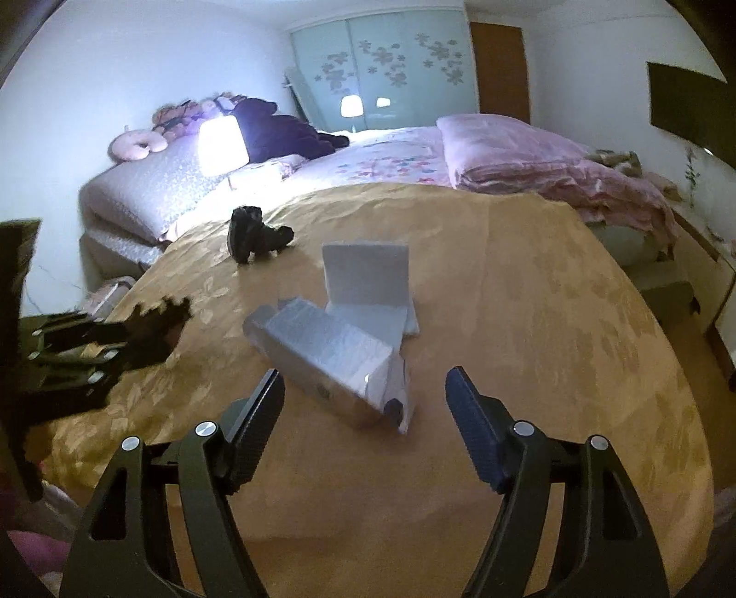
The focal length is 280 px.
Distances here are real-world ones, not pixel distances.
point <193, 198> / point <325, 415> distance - 126.7 cm
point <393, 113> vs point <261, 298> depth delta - 271.8 cm
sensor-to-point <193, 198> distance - 103.0 cm
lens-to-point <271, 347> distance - 16.3 cm
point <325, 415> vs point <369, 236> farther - Point <369, 236>
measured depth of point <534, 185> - 59.0 cm
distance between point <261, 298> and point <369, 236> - 12.4 cm
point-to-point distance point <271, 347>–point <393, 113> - 367.9 cm
